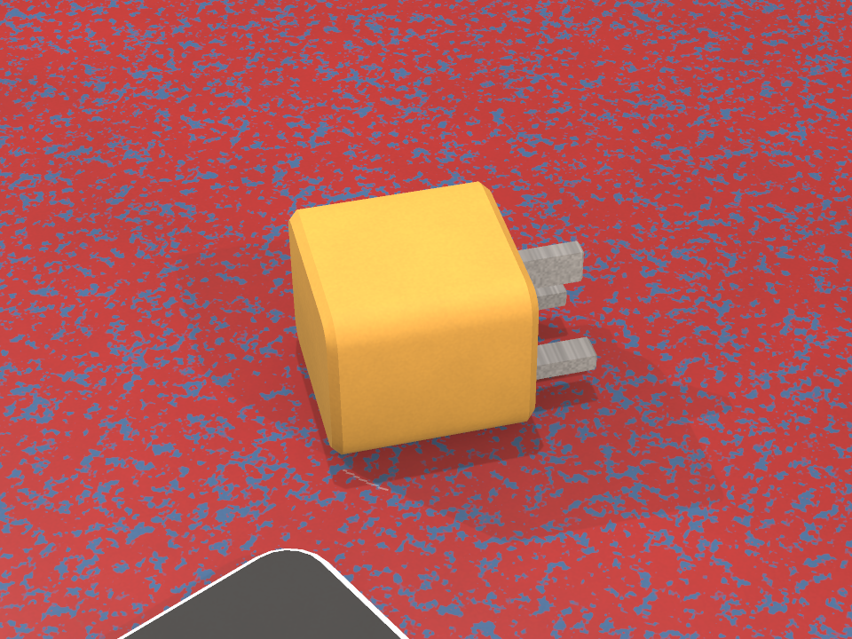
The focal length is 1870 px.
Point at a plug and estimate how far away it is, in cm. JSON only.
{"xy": [425, 315], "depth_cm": 37.4}
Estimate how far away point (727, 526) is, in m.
0.38
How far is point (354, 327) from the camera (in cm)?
37.1
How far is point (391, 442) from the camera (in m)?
0.39
